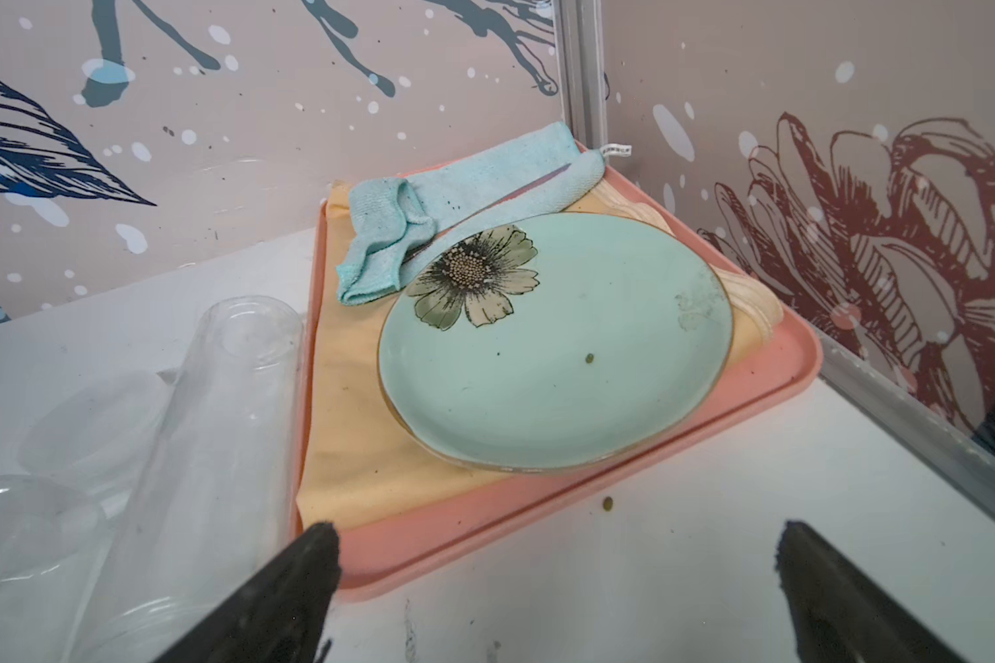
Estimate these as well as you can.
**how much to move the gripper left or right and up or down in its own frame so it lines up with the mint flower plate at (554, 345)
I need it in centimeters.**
0.1 left, 5.3 down

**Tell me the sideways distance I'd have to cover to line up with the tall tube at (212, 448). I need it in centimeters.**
19.1 left

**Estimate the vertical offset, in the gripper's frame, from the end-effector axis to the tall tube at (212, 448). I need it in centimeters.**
9.4 down

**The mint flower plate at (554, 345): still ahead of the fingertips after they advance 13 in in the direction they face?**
No

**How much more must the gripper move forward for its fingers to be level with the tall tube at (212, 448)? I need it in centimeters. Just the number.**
11.9

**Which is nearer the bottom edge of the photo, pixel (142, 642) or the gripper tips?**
Pixel (142, 642)

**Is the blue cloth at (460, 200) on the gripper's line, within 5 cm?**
No

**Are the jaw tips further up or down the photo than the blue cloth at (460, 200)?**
Down

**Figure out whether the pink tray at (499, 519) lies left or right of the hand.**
left

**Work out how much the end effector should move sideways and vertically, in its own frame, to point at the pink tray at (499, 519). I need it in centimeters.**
2.5 left, 8.3 down

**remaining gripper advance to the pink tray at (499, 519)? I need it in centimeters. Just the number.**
7.0

